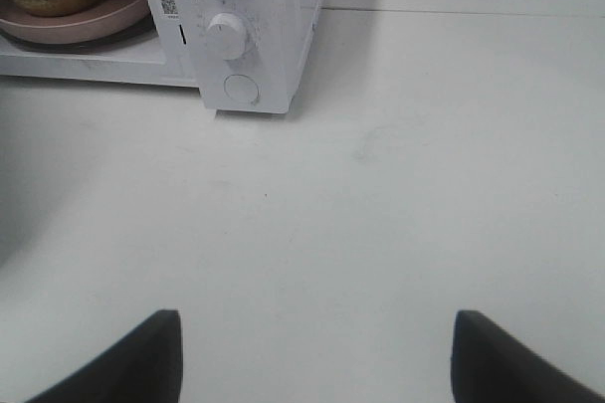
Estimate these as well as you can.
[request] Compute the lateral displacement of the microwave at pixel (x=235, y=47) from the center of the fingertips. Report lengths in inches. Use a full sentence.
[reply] Lining my fingers up with the microwave takes a sideways move of 2.7 in to the left.
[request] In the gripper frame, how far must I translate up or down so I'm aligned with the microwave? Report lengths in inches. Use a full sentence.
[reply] To bring the jaws onto the microwave vertically in the wrist view, the gripper should travel 2.1 in up.
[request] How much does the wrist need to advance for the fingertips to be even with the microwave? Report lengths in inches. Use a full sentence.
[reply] The approach-axis offset between the TCP and the microwave is 14.7 in.
